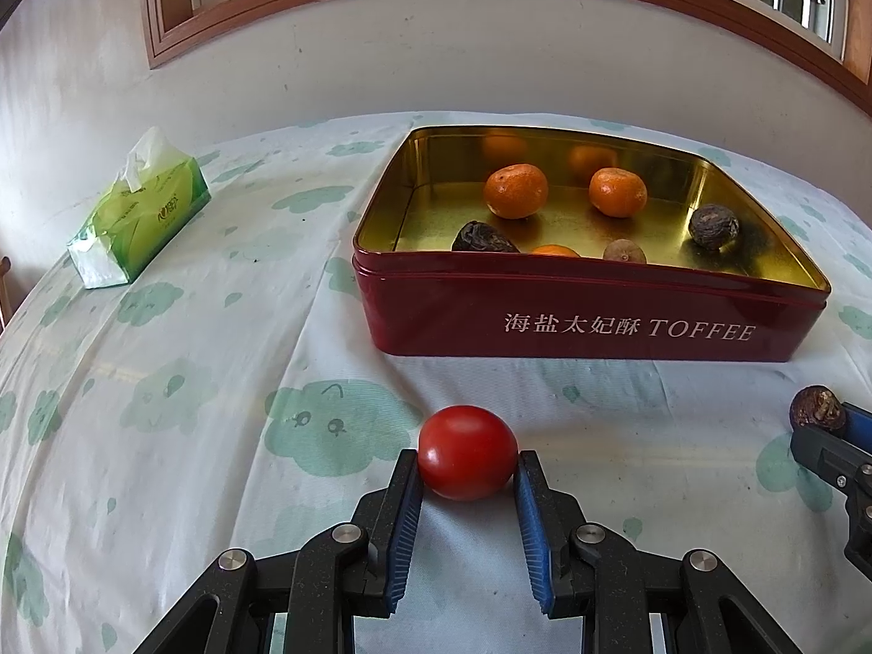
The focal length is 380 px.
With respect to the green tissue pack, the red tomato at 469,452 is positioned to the right in the frame.
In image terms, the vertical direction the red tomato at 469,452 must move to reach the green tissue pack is up.
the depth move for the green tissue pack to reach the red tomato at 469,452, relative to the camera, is closer
